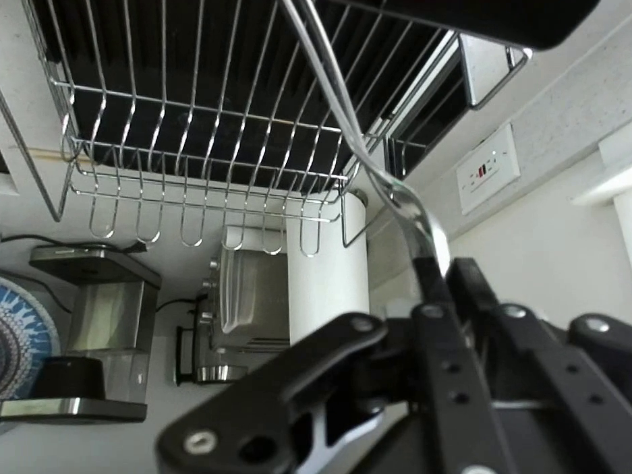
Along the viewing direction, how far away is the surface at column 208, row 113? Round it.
About 49 centimetres.
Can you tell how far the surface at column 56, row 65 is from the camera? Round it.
About 43 centimetres.
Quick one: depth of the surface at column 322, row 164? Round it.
About 58 centimetres.
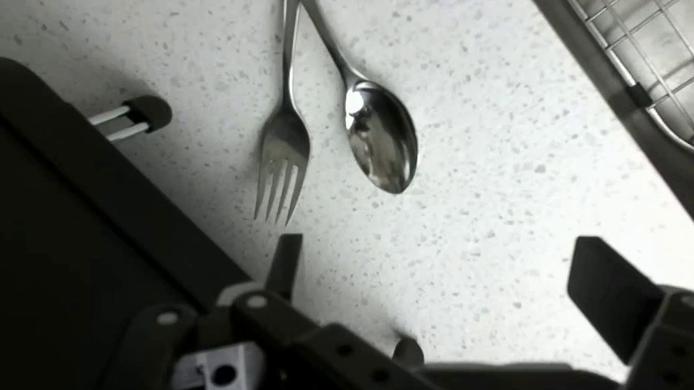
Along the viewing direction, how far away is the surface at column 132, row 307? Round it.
About 17 centimetres.
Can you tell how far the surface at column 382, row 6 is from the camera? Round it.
About 21 centimetres.
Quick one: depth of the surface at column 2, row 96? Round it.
About 19 centimetres.
